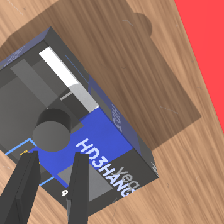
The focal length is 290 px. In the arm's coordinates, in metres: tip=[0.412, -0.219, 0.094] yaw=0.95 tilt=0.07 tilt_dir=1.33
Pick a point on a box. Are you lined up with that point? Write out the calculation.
Box: pixel (70, 91)
Spot straight below the gripper: (71, 87)
Error right in the image ≈ 0.000 m
Error up in the image ≈ -0.004 m
Image right, in the arm's axes = (cos(yaw), sin(yaw)) = (cos(0.95), sin(0.95)) = (0.582, 0.813)
Image up, in the arm's axes = (-sin(yaw), cos(yaw)) = (-0.813, 0.582)
Move = error right × image right + error up × image up = 0.000 × (0.582, 0.813) + (-0.004) × (-0.813, 0.582) = (0.003, -0.002) m
Target = tip + move = (0.412, -0.219) + (0.003, -0.002) = (0.415, -0.221) m
Distance to move = √(0.003² + (-0.002)²) = 0.004 m
Lined up (within 0.02 m)? 0.004 < 0.02, so yes
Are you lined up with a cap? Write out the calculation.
Cap: pixel (52, 130)
Spot straight below the gripper: (71, 87)
Error right in the image ≈ -0.012 m
Error up in the image ≈ -0.026 m
Image right, in the arm's axes = (cos(yaw), sin(yaw)) = (cos(0.95), sin(0.95)) = (0.582, 0.813)
Image up, in the arm's axes = (-sin(yaw), cos(yaw)) = (-0.813, 0.582)
Move = error right × image right + error up × image up = -0.012 × (0.582, 0.813) + (-0.026) × (-0.813, 0.582) = (0.014, -0.025) m
Target = tip + move = (0.412, -0.219) + (0.014, -0.025) = (0.426, -0.244) m
Distance to move = √(0.014² + (-0.025)²) = 0.029 m
Lined up (within 0.02 m)? 0.029 ≥ 0.02, so no
